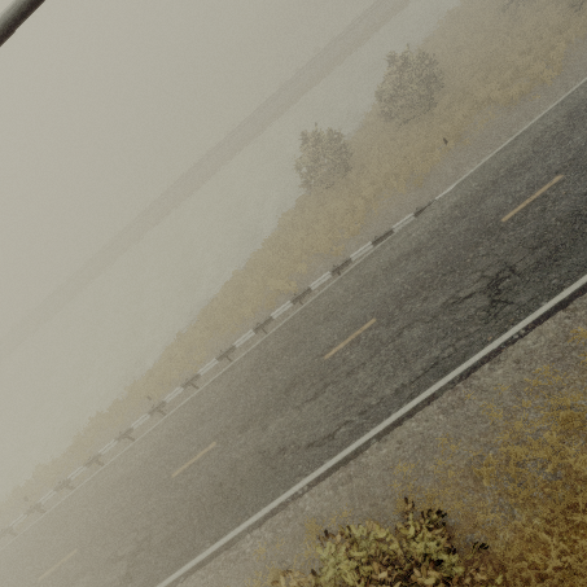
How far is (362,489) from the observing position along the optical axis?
10.8 m

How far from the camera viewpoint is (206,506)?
42.8ft

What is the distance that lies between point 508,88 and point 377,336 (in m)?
13.7

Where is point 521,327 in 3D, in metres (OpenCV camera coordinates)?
(6.10, 0.97, 11.47)

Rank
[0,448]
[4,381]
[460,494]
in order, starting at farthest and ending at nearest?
1. [4,381]
2. [0,448]
3. [460,494]

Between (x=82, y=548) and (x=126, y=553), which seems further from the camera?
(x=82, y=548)

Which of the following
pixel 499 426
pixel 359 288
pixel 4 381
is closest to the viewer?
pixel 499 426

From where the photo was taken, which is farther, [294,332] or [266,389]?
[294,332]

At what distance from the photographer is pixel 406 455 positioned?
10.8 metres

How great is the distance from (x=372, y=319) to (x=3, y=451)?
97.2 feet

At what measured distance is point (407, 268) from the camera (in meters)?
15.5

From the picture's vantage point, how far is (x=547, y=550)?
26.4 ft

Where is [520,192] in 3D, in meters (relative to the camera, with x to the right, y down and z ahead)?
(7.59, -3.30, 14.91)

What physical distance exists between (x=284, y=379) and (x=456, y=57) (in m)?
22.4

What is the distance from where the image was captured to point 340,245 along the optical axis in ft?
64.6

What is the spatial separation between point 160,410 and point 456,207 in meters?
14.9

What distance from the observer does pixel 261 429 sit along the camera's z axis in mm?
14029

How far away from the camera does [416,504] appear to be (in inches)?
385

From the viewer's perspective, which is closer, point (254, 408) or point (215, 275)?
point (254, 408)
